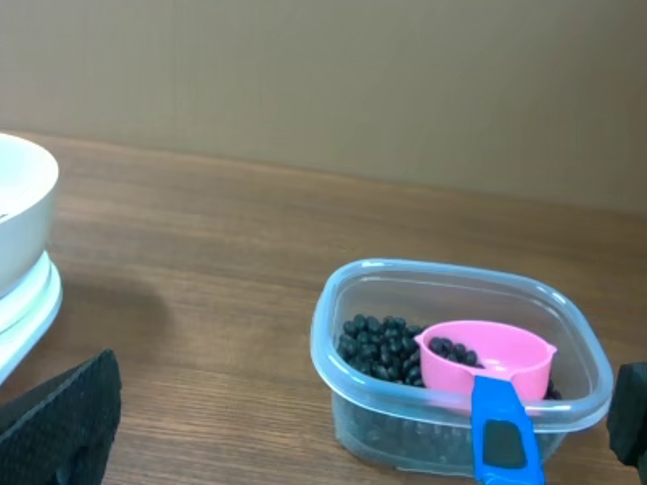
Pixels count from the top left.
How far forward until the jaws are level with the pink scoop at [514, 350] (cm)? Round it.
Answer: 18 cm
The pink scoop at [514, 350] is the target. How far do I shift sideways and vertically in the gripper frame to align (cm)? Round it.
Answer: 8 cm right and 15 cm down
